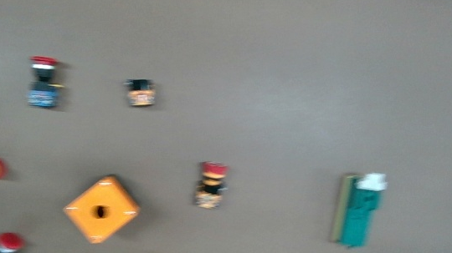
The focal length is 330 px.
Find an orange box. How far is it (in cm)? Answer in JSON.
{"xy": [105, 207], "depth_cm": 50.1}
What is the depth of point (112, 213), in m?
0.49
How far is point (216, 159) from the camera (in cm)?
55.5
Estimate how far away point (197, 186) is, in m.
0.56
